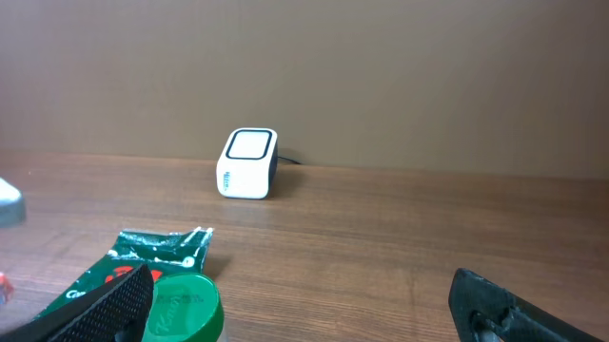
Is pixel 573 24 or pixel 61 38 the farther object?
pixel 61 38

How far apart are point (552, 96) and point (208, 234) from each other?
59.3cm

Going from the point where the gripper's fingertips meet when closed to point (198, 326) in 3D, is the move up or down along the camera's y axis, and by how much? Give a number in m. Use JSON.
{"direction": "down", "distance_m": 0.045}

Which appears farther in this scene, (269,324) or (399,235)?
(399,235)

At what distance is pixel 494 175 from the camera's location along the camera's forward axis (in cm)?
59.4

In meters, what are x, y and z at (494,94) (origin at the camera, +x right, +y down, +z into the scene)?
(0.336, -0.132, 0.534)

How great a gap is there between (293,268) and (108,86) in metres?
0.576

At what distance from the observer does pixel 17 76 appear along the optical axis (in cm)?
68.4

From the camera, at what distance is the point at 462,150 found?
0.585 metres

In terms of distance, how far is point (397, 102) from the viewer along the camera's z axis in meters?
0.568

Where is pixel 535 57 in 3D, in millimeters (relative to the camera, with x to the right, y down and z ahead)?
(382, -184, 500)

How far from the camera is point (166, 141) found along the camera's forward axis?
688 mm

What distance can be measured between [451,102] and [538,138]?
0.559 feet

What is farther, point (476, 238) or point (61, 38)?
point (61, 38)

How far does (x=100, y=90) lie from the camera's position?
663 mm

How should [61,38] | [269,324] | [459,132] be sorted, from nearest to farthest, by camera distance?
[269,324], [459,132], [61,38]

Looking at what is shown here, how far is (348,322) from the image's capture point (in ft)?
0.982

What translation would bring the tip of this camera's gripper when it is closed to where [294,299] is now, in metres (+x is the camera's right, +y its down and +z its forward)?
(-0.007, 0.103, 0.231)

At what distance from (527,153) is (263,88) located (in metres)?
0.510

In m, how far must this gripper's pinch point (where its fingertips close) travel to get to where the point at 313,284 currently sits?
0.268

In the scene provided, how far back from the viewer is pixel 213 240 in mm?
422

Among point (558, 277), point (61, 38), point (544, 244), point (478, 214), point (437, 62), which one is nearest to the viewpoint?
point (558, 277)

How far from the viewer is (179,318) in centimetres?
15.8

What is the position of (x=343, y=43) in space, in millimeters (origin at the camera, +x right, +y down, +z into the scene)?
(73, -223, 541)

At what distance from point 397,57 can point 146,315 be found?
0.548 metres

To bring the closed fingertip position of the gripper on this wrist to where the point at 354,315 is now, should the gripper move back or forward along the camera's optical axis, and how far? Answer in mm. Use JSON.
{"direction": "forward", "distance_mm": 211}

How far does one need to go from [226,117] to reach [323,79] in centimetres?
21.4
